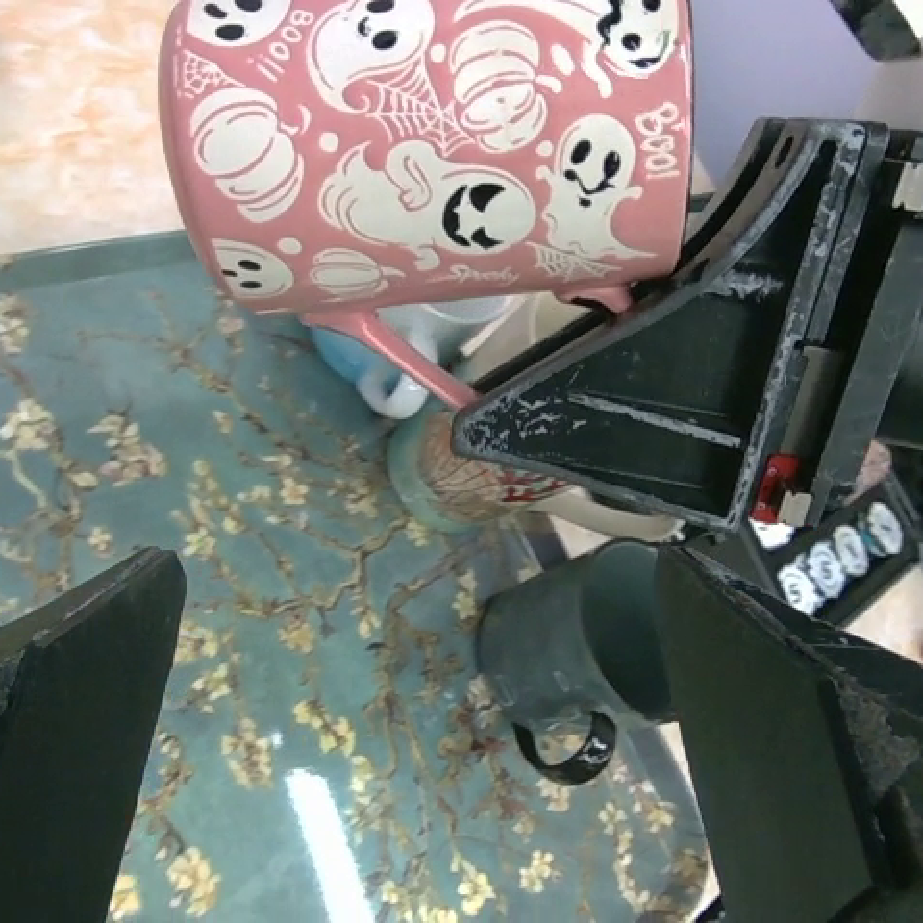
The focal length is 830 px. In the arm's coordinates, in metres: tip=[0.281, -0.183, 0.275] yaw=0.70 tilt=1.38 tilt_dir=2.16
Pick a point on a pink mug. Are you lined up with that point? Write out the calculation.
Pink mug: pixel (427, 149)
Where the gripper would land, going straight down: (120, 757)
Gap right in the image ≈ -0.004 m
Gap up in the image ≈ 0.091 m
Image right, in the arm's axes = (cos(yaw), sin(yaw)) = (cos(0.70), sin(0.70)) = (0.765, 0.644)
Image up, in the arm's axes = (-sin(yaw), cos(yaw)) = (-0.644, 0.765)
Move = gap right × image right + gap up × image up = -0.004 × (0.765, 0.644) + 0.091 × (-0.644, 0.765) = (-0.062, 0.067) m
Goal = tip + move = (0.281, -0.183) + (-0.062, 0.067) = (0.219, -0.116) m
Distance to move = √((-0.062)² + 0.067²) = 0.091 m
Lined up (within 0.02 m)? 0.091 ≥ 0.02, so no
